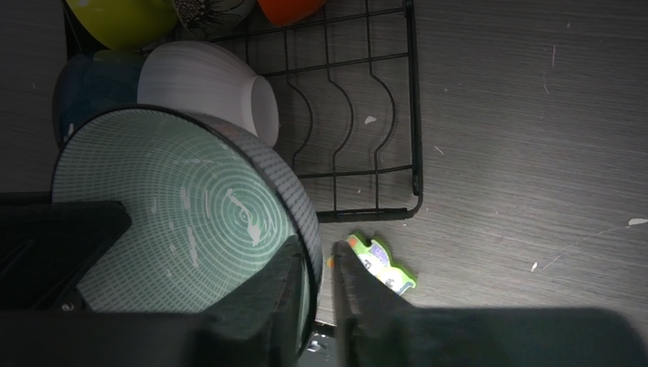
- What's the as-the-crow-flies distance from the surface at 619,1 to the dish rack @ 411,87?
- I get 16.7 cm.
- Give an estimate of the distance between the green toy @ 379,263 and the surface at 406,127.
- I get 11.9 cm.
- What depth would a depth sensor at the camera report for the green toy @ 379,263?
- It's roughly 33.1 cm from the lens.
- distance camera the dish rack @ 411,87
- Around 32.6 cm.
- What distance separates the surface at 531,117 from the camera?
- I'd say 31.9 cm.
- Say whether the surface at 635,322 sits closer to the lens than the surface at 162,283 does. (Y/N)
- N
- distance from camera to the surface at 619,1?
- Depth: 30.4 cm.
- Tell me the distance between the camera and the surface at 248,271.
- Its depth is about 17.1 cm.
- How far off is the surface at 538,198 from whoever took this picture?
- 31.9 cm or so.
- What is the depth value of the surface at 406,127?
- Approximately 34.1 cm.
